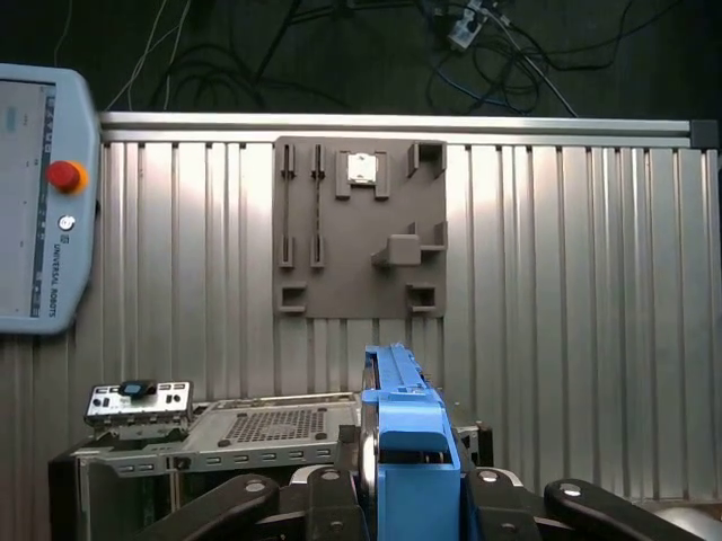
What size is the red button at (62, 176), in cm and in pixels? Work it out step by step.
Real span ≈ 2.9 cm
Edges: (53, 186), (73, 166)
Apparent span = √((73 - 53)² + (186 - 166)²) = 28 px
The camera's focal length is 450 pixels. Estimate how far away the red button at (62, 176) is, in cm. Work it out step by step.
Distance from the camera = focal length · real span / apparent span = 450 · 2.9 / 28 = 46.6 cm
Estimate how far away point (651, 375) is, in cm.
56.1
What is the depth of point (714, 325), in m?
0.57
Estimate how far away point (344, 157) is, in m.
0.53
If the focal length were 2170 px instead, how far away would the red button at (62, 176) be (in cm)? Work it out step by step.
Distance from the camera = focal length · real span / apparent span = 2170 · 2.9 / 28 = 224.8 cm
